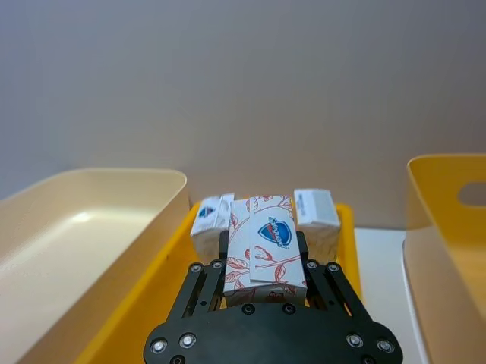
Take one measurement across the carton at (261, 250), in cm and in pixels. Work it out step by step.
Physical span ≈ 3.4 cm
Opposite edges: (228, 251), (298, 249)
Span in pixels = sqrt((298 - 228)^2 + (251 - 249)^2) = 70 px
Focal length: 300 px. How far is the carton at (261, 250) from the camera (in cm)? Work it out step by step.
Depth = focal length * physical span / span in pixels = 300 * 3.4 / 70 = 14.6 cm
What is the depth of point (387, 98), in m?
0.329
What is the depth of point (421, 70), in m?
0.308
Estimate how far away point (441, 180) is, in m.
0.314
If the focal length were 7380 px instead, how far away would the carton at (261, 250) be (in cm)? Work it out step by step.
Depth = focal length * physical span / span in pixels = 7380 * 3.4 / 70 = 358.5 cm
